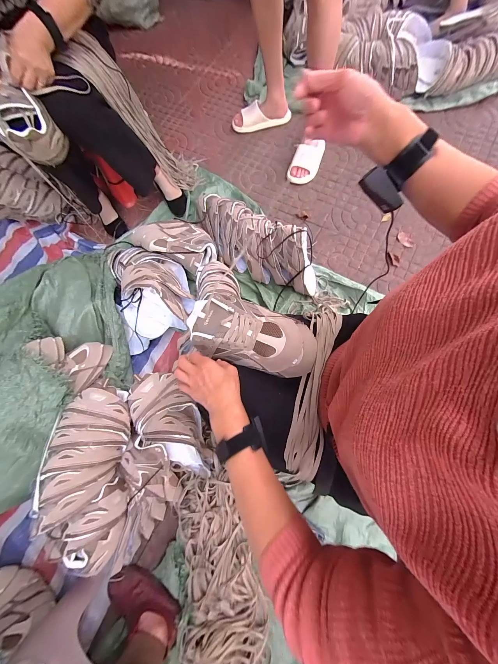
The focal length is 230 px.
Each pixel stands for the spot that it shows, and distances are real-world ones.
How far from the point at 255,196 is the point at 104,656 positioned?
153.9 cm

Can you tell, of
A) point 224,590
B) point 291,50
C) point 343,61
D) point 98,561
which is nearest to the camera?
point 98,561

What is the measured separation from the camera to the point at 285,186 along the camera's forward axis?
41.27 inches

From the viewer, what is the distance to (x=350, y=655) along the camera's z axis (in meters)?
0.159

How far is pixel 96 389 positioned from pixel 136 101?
922mm

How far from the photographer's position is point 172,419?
61.5 centimetres

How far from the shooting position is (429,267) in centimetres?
23.1

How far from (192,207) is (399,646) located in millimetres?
1172

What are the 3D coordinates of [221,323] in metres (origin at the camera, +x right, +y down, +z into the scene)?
(-0.053, -0.016, 0.447)

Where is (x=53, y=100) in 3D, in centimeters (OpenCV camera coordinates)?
(-47.3, -56.2, 56.2)

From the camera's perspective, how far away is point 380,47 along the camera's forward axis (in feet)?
3.110

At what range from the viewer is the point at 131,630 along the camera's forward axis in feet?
1.904

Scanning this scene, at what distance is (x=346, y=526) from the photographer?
681mm

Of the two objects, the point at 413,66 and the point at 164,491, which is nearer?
the point at 164,491

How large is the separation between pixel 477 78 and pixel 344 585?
1.797 metres

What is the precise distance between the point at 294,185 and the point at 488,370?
1.127 m

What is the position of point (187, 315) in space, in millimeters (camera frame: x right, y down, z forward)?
(-209, -56, 785)

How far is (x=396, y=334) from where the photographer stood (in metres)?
0.232

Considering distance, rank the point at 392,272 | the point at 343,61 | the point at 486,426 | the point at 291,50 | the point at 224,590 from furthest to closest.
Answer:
the point at 291,50
the point at 343,61
the point at 392,272
the point at 224,590
the point at 486,426

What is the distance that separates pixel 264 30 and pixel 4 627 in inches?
76.26

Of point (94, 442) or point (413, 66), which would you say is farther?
point (413, 66)

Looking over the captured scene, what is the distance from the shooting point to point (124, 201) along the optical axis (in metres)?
1.016

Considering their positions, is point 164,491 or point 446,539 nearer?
point 446,539
